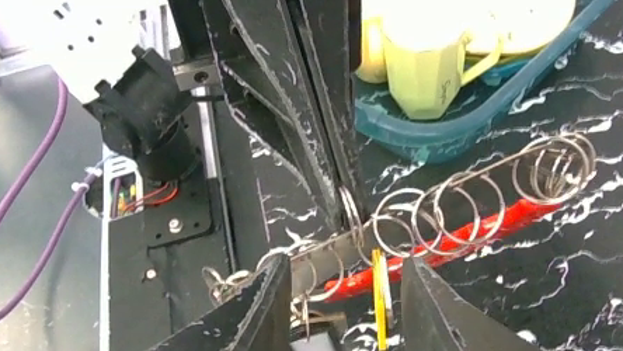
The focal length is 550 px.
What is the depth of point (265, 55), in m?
0.172
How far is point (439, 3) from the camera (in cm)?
53.8
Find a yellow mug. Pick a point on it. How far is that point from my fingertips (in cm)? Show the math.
Where the fingertips would meet: pixel (345, 266), depth ~ 14.9 cm
Yellow mug: pixel (425, 27), depth ~ 52.1 cm
Forward = object depth - fingertip depth = 52.1 - 14.9 = 37.2 cm
Right of the fingertips ~ 7.2 cm
Down from the fingertips ~ -17.7 cm
Distance = sqrt(forward**2 + right**2 + down**2) = sqrt(37.2**2 + 7.2**2 + (-17.7)**2) = 41.8 cm
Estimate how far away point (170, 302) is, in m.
0.520
